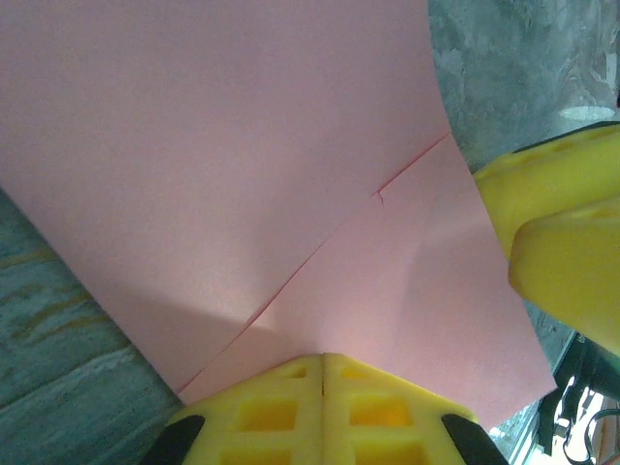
What's the range from the camera to the surface at (561, 49) (meters)? Number only. 0.168
Which is nearer to us in this shot, the surface at (367, 234) or the surface at (94, 443)? surface at (94, 443)
Can you tell me whether the surface at (472, 398) or the surface at (340, 115) is closer to the camera? surface at (340, 115)
depth of the surface at (304, 304)
Answer in meters. Number only. 0.086
Could you tell me how far apart the surface at (340, 115) and the surface at (94, 443) really are (meters)? Number only. 0.075
